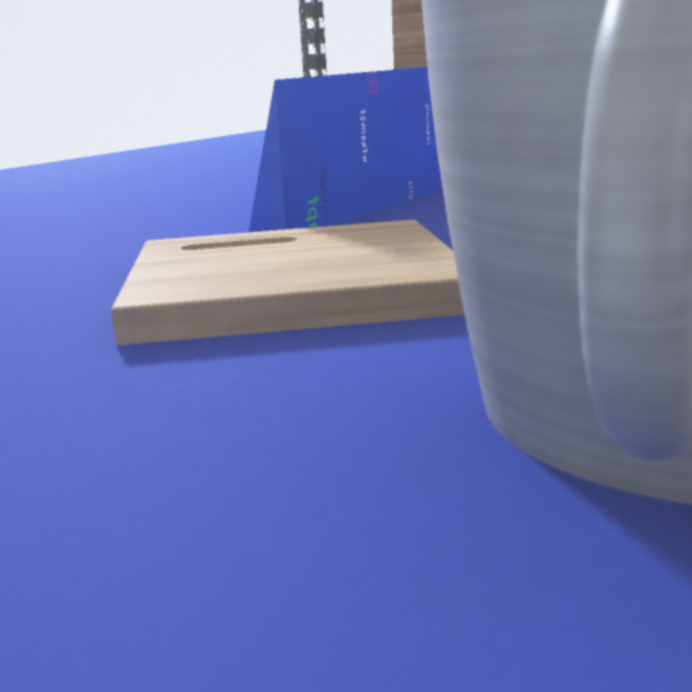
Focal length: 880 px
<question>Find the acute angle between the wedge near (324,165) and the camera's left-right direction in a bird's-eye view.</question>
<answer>Approx. 58°</answer>
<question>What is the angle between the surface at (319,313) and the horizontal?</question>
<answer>Approx. 90°</answer>
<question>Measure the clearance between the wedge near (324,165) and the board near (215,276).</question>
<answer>Approx. 0.03 m</answer>
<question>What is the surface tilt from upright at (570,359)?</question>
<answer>Approx. 10°</answer>
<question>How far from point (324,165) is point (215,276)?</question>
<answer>Approx. 0.12 m</answer>
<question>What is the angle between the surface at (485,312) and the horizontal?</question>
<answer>Approx. 80°</answer>
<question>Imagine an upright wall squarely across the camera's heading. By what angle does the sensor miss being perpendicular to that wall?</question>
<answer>Approx. 72°</answer>
